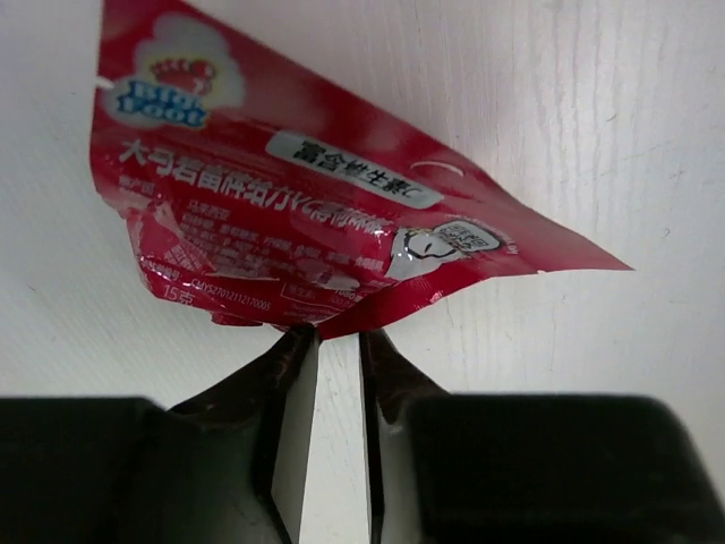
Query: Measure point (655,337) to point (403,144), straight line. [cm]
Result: 12.0 cm
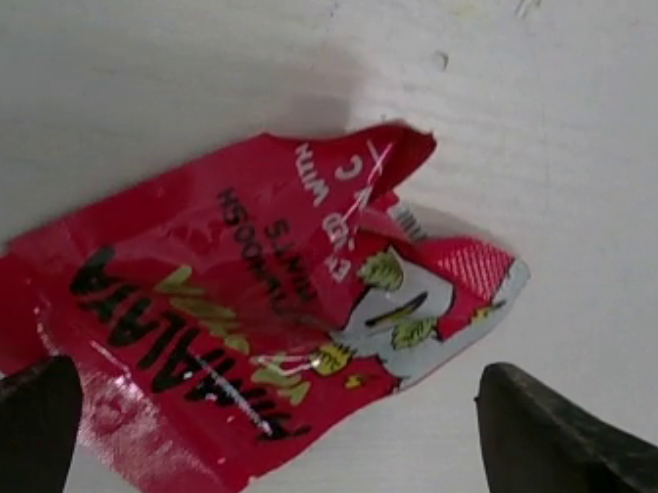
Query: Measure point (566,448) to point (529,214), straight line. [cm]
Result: 8.8 cm
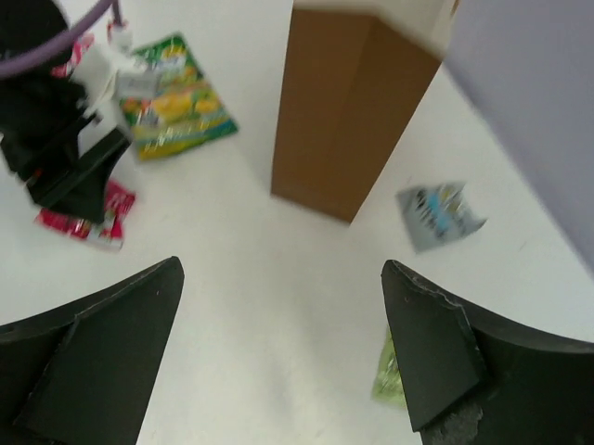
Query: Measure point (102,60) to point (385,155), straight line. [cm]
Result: 26.7 cm
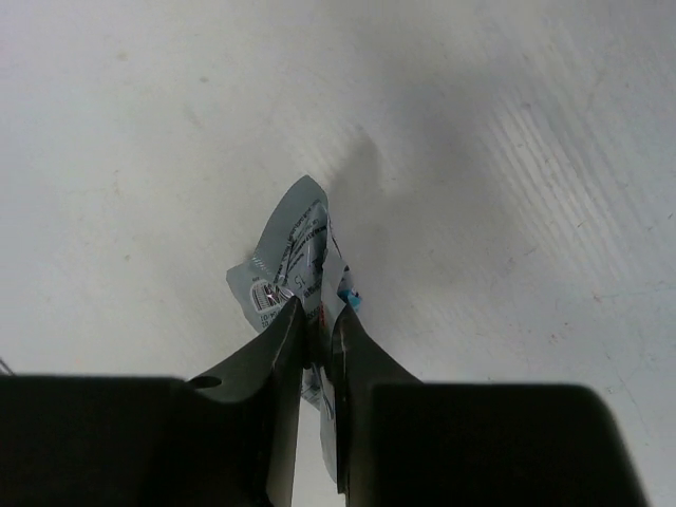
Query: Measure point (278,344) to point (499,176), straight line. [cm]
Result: 10.1 cm
